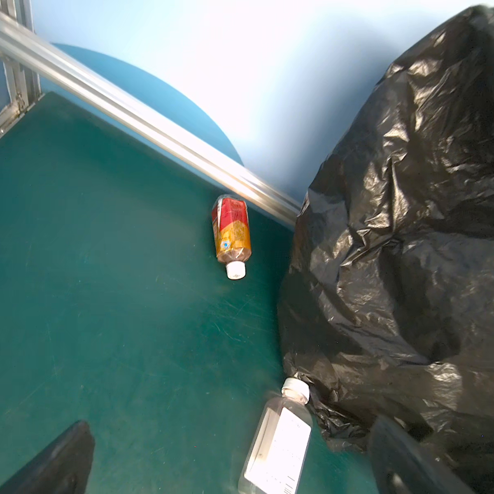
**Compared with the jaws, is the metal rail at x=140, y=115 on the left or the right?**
left

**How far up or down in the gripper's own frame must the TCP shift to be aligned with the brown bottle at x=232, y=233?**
2.7 in down

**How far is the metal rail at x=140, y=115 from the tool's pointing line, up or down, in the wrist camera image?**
3.6 in up

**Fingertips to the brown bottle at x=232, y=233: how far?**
14.5 in

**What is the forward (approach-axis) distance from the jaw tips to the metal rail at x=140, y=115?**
16.0 in

